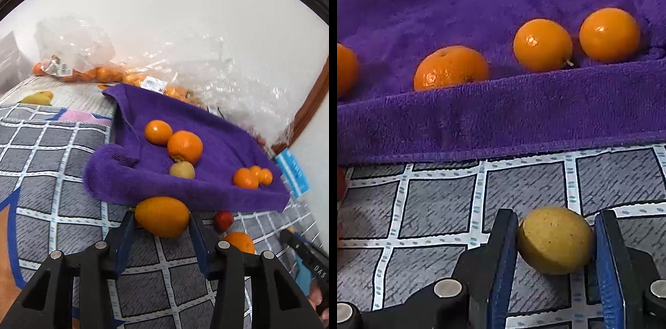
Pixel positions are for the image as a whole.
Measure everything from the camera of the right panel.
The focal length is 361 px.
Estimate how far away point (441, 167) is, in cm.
17.5
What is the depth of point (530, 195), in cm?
15.5
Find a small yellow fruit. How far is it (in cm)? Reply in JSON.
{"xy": [555, 240], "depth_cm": 10.7}
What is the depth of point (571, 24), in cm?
23.9
